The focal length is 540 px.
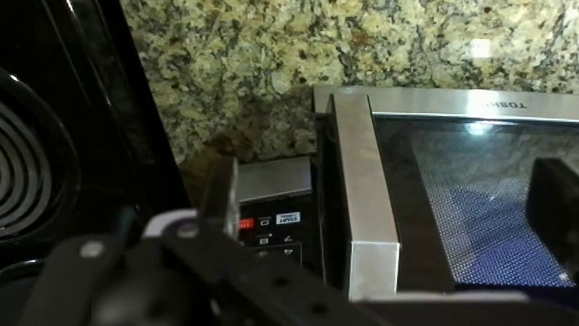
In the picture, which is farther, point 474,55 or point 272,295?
point 474,55

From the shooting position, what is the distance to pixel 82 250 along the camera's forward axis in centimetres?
10.5

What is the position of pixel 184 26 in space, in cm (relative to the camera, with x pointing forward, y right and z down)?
(45.4, -9.0, -11.6)

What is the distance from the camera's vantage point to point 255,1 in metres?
0.440

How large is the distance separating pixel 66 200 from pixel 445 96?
1.162 ft

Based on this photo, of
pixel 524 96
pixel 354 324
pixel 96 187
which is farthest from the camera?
pixel 96 187

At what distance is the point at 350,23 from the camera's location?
0.454m

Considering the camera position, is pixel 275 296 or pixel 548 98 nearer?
pixel 275 296

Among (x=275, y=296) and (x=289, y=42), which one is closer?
(x=275, y=296)

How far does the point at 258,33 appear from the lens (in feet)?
1.506

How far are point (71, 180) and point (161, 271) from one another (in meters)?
0.413

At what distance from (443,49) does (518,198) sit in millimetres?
173

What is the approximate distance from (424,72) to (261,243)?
21.2cm

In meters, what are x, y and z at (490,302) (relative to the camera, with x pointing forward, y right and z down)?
(0.100, 0.036, 0.025)

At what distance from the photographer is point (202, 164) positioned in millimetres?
551

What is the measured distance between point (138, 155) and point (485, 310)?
43.2 centimetres

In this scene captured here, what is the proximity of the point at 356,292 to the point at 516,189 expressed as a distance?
1.052ft

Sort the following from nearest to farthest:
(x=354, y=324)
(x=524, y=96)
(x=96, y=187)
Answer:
1. (x=354, y=324)
2. (x=524, y=96)
3. (x=96, y=187)

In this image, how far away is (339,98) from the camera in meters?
0.384

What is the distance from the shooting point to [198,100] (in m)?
0.502

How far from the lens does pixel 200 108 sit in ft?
1.667

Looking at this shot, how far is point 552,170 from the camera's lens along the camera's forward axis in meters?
0.150

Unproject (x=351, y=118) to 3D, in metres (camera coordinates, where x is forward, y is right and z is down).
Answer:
(0.364, 0.041, -0.030)
